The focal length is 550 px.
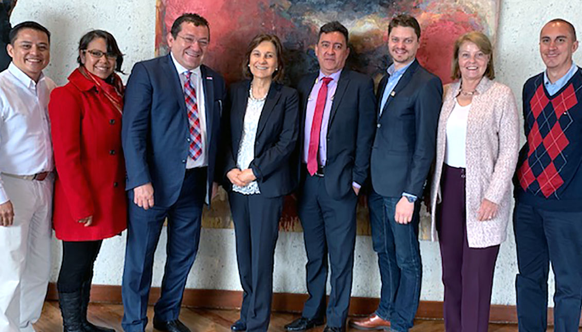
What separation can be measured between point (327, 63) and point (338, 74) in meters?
0.10

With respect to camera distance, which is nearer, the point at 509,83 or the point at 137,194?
the point at 137,194

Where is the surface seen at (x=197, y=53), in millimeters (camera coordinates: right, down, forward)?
(-491, -591, 2904)

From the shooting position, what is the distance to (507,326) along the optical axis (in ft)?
11.4

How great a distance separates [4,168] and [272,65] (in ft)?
4.67

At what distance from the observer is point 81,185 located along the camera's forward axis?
2709 millimetres

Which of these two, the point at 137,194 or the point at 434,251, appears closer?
the point at 137,194

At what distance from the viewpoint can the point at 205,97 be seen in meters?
2.97

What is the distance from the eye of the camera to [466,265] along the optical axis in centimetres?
274

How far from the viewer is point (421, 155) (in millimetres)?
2771

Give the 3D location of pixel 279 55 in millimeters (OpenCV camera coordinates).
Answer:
(-62, -607, 3037)

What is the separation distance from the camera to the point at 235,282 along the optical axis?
11.9 feet

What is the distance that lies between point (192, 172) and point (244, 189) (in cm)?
30

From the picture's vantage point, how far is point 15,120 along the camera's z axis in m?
2.63

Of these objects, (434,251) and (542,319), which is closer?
(542,319)

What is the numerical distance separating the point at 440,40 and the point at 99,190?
2129 mm

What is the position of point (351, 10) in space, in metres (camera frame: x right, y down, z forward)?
(0.36, -0.94, 3.34)

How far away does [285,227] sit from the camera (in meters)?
3.52

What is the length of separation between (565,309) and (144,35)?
9.32 feet

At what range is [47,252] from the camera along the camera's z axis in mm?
2930

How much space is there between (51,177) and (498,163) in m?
2.24
